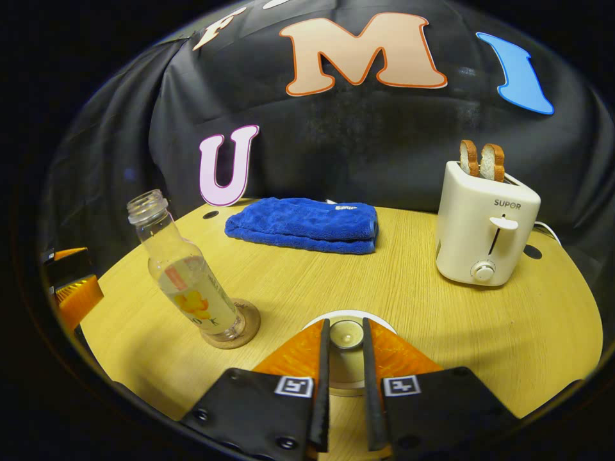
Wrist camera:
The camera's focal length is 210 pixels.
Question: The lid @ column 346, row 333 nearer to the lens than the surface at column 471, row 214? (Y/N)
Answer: Y

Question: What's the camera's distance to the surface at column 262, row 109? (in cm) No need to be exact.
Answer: 52 cm

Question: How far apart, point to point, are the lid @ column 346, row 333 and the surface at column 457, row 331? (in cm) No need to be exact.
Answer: 16 cm

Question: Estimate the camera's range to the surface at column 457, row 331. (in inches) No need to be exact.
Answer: 7 in

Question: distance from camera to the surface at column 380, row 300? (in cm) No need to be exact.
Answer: 25 cm

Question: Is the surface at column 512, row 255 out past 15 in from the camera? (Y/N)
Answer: N

